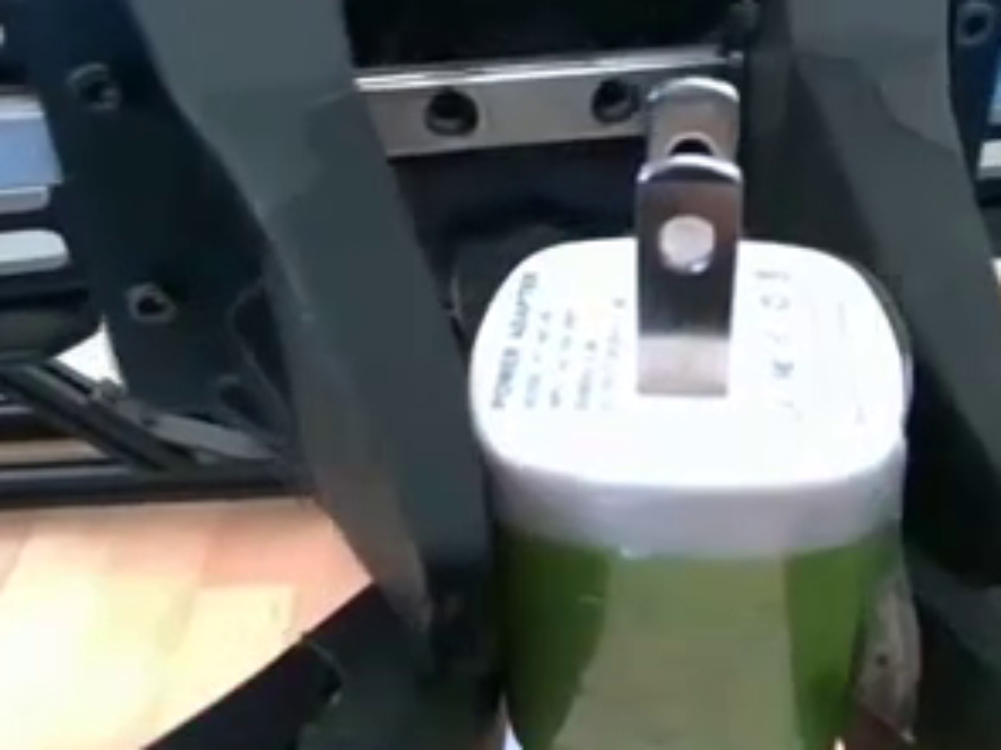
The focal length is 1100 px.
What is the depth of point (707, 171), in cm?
6.8
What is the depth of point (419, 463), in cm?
7.4
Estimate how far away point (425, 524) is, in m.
0.072
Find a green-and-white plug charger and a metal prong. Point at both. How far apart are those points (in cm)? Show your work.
Green-and-white plug charger: at (687, 354), depth ≈ 7.2 cm
Metal prong: at (687, 184), depth ≈ 6.8 cm
Difference in the image plane ≈ 1.0 cm
Depth difference = 7.2 - 6.8 = 0.4 cm
Total distance = √(difference in the image plane² + depth difference²) = √(1.0² + 0.4²) = 1.1 cm
